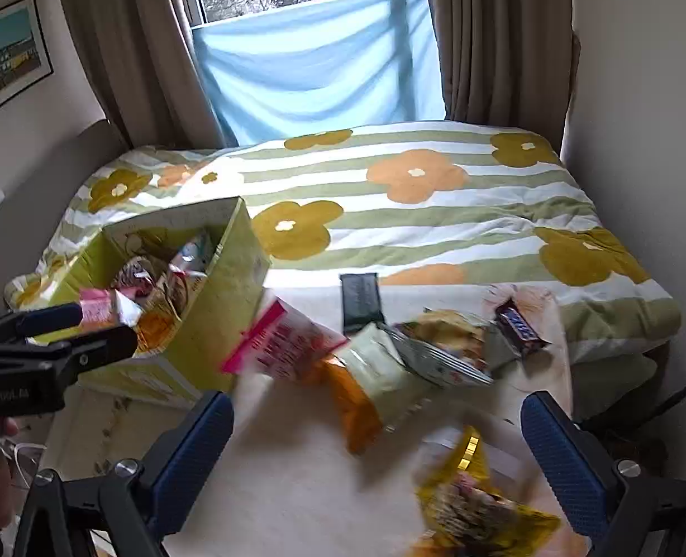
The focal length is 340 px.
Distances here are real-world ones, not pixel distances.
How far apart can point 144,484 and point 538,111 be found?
58.09 inches

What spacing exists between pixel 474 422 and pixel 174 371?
0.285 meters

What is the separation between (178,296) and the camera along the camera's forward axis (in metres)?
0.384

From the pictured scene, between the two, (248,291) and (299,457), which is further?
(248,291)

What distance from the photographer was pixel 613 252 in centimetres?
55.0

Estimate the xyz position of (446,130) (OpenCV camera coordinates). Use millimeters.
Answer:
(352, -528, 1090)

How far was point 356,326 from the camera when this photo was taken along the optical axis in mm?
393

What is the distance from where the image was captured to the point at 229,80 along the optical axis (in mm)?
1357

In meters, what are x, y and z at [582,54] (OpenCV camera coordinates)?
(0.811, -0.816, 0.786)

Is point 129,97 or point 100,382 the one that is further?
point 129,97

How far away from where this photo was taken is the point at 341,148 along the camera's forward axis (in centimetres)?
111.2

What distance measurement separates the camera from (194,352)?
0.975 feet

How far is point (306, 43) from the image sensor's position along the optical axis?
1212mm

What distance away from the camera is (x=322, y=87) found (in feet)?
4.461

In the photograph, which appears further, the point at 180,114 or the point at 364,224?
the point at 180,114

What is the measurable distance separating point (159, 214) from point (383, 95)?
1220 mm

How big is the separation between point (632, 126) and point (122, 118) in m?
2.030
